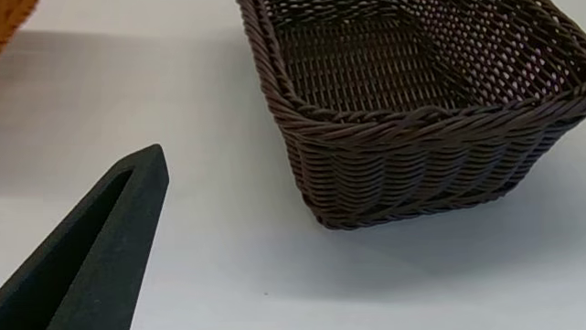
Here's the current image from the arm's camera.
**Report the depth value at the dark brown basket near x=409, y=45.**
about 19.2 inches

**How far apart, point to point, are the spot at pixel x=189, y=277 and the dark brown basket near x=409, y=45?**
about 10.9 inches

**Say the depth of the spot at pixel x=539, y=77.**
about 13.7 inches

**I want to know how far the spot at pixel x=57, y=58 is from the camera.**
about 19.6 inches

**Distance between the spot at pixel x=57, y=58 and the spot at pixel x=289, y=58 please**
about 7.5 inches

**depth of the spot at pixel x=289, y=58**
about 18.6 inches

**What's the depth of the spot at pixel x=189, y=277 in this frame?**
about 12.4 inches

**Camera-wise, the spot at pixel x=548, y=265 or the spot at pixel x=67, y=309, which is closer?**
the spot at pixel x=67, y=309

